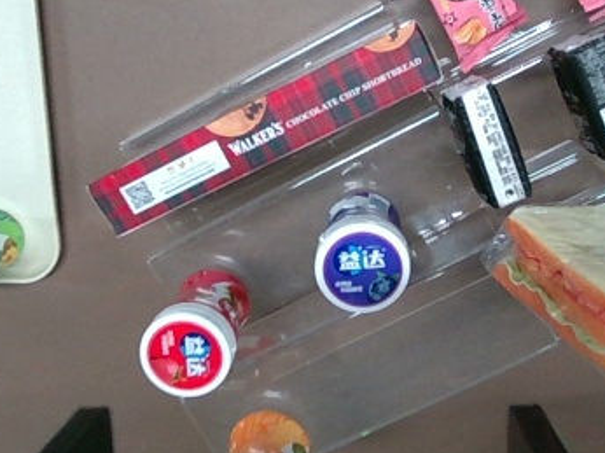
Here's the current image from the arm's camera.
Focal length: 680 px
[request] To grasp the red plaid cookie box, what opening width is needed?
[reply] 0.039 meters.
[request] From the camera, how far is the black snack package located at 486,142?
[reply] 0.397 meters.
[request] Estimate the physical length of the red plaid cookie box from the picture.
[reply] 0.237 meters.
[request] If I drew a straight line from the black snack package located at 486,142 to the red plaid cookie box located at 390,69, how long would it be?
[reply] 0.076 meters.
